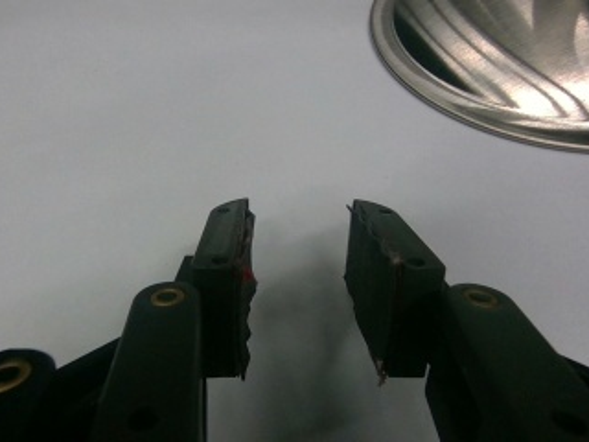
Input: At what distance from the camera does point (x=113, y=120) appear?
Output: I'd say 6.3 inches.
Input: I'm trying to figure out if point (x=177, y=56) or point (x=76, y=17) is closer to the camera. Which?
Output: Going with point (x=177, y=56).
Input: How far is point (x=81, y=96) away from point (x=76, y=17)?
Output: Just about 2.8 inches.
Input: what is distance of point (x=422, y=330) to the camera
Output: 2.8 inches, roughly.
